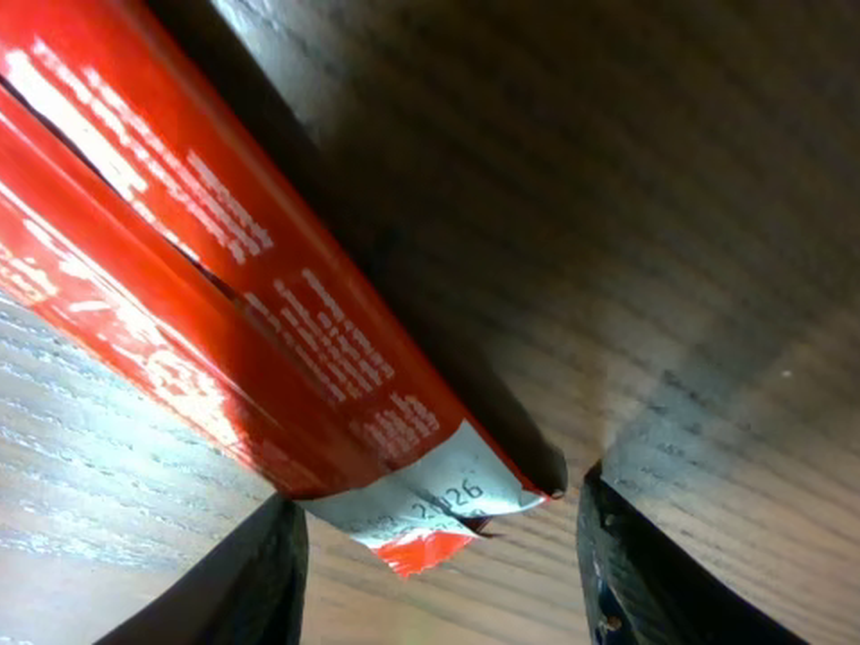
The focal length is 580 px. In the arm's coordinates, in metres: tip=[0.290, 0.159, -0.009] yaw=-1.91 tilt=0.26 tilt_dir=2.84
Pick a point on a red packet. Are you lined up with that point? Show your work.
Red packet: at (119, 206)
Spot straight below the gripper: (428, 533)
Offset right in the picture ~ -0.026 m
Offset up in the picture ~ 0.063 m
Picture right, in the arm's axes = (cos(yaw), sin(yaw)) = (cos(-1.91), sin(-1.91)) = (-0.333, -0.943)
Picture up, in the arm's axes = (-sin(yaw), cos(yaw)) = (0.943, -0.333)
Move = offset right * picture right + offset up * picture up = -0.026 * (-0.333, -0.943) + 0.063 * (0.943, -0.333) = (0.068, 0.004) m
Goal = tip + move = (0.290, 0.159) + (0.068, 0.004) = (0.358, 0.163) m
Distance to move = sqrt(0.068**2 + 0.004**2) = 0.068 m
Lined up (within 0.02 m)? 0.068 >= 0.02, so no
